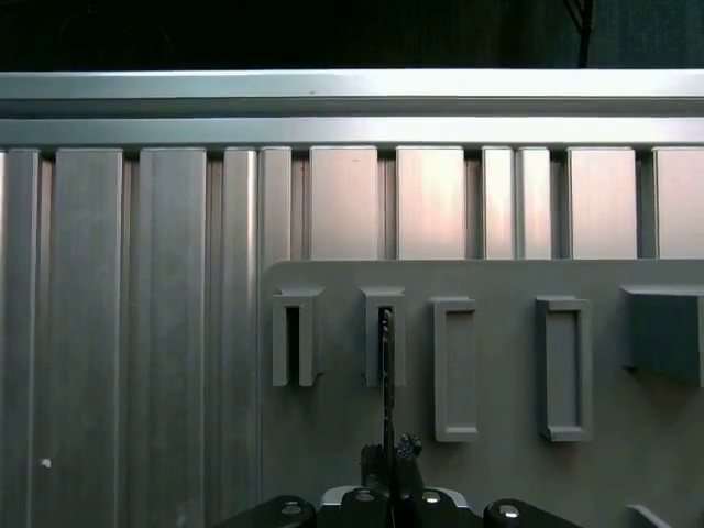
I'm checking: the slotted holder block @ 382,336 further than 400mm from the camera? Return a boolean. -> False
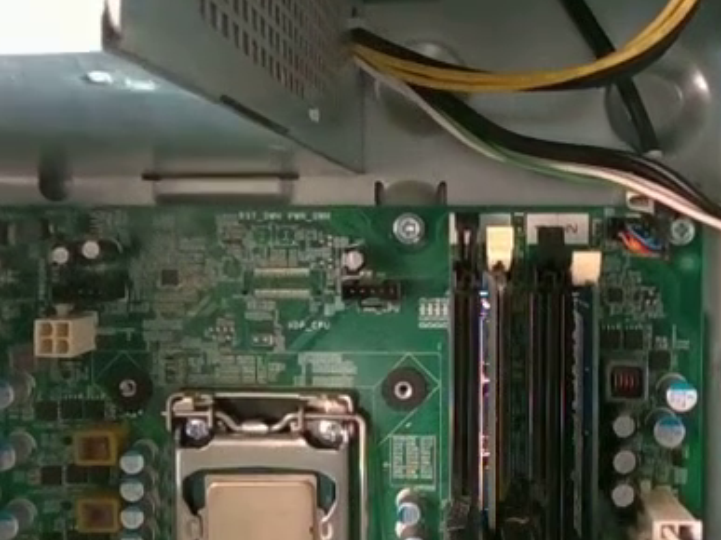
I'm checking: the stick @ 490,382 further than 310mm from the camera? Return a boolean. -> False
